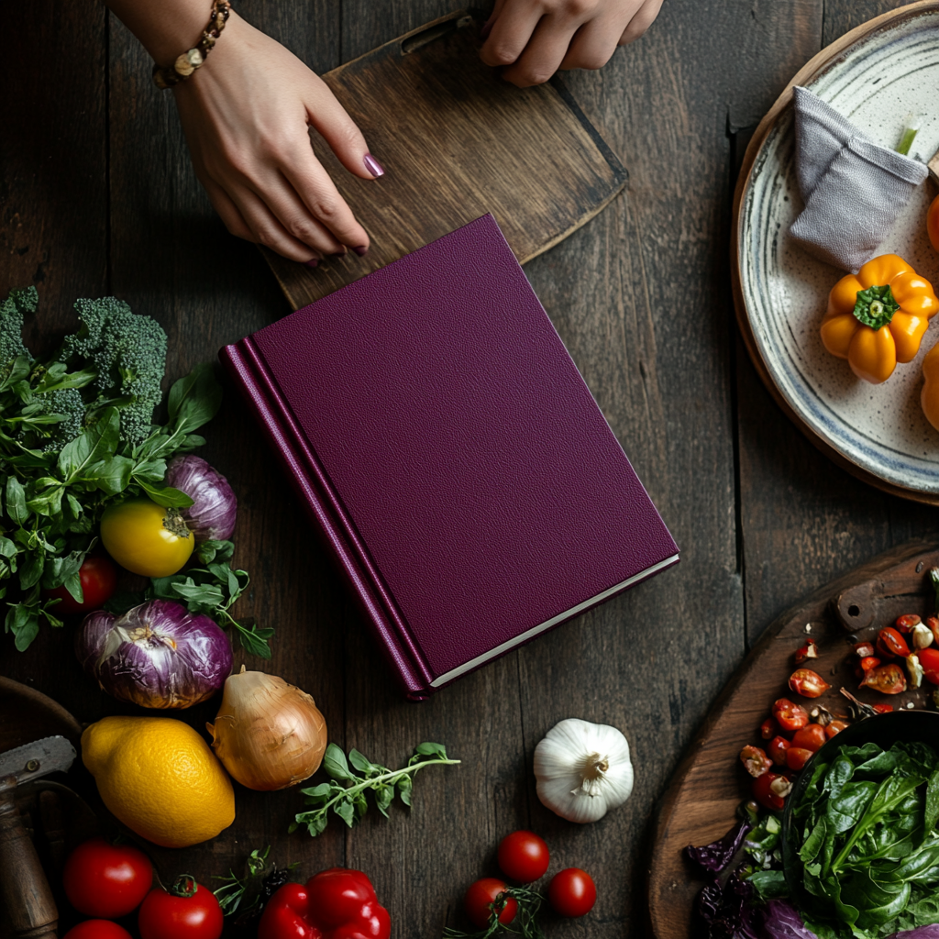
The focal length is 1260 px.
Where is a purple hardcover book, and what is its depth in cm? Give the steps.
Location: (453, 456)
Edge pixels: (347, 286), (554, 624)
Size in the image = sqrt((554 - 347)^2 + (624 - 286)^2) = 396 px
Actual size ≈ 21.6 cm
Distance from the camera = focal length * actual size / size in the image = 1260 * 21.6 / 396 = 68.7 cm
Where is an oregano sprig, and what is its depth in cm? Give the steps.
Location: (362, 782)
Edge pixels: (291, 823), (445, 752)
Size in the image = sqrt((445 - 291)^2 + (823 - 752)^2) = 170 px
Actual size ≈ 9.5 cm
Distance from the camera = focal length * actual size / size in the image = 1260 * 9.5 / 170 = 70.4 cm
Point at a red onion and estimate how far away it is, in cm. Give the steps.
Location: (154, 655)
Edge pixels: (75, 643), (231, 664)
Size in the image = sqrt((231 - 75)^2 + (664 - 643)^2) = 157 px
Actual size ≈ 8.4 cm
Distance from the camera = focal length * actual size / size in the image = 1260 * 8.4 / 157 = 67.4 cm
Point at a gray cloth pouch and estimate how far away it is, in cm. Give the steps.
Location: (846, 186)
Edge pixels: (807, 88), (865, 261)
Size in the image = sqrt((865 - 807)^2 + (261 - 88)^2) = 182 px
Actual size ≈ 10.2 cm
Distance from the camera = focal length * actual size / size in the image = 1260 * 10.2 / 182 = 70.6 cm
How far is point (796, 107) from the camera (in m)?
0.70
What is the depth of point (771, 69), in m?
0.73
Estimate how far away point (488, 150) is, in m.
0.71
